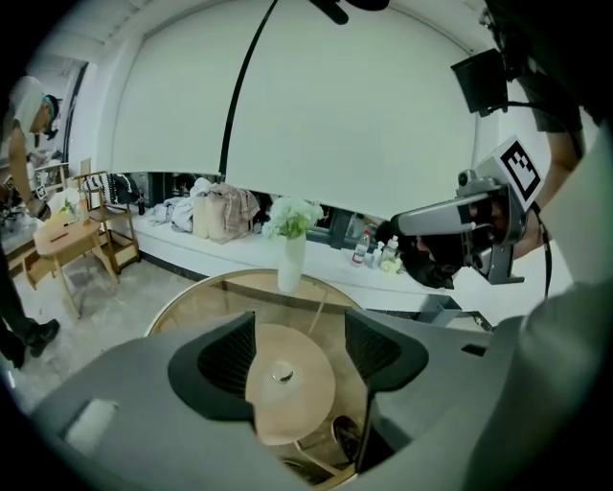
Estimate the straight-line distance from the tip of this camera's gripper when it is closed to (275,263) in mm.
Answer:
763

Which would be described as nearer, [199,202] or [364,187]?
[199,202]

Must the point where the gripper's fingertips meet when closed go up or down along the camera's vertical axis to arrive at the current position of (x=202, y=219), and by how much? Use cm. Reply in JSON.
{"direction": "up", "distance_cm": 19.1}

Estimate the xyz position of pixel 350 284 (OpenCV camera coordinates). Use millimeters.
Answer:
(274, 251, 843)

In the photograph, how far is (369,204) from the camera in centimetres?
85.1

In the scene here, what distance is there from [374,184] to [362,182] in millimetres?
75

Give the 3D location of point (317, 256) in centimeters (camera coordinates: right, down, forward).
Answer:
(7.6, 8.3, 89.4)

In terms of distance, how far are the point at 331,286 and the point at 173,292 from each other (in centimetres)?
110.6

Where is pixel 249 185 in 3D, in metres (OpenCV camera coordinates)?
(-0.357, -0.371, 0.858)

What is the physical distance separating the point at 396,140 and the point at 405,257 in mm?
832

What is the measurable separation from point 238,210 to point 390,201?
0.935m

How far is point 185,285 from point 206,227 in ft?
1.806

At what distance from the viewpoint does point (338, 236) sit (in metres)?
1.003

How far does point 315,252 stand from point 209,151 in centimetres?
99.9

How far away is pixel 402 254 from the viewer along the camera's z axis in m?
1.051

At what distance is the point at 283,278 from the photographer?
1.415 feet

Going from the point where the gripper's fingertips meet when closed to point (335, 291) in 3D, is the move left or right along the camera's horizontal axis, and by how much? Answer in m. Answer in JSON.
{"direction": "right", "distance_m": 0.105}

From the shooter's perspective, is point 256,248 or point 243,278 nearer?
point 243,278

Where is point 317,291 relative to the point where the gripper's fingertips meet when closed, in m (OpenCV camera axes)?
(0.038, 0.127, 0.418)

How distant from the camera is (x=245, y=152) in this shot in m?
0.779

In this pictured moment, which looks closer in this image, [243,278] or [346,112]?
[243,278]

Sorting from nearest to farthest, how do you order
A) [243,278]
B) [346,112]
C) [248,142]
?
[243,278] → [346,112] → [248,142]

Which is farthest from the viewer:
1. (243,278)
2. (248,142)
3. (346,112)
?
(248,142)

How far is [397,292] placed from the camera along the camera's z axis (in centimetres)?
85.5

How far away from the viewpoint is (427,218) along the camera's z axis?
0.125 meters

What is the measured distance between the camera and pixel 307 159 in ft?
2.552

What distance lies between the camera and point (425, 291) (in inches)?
33.00
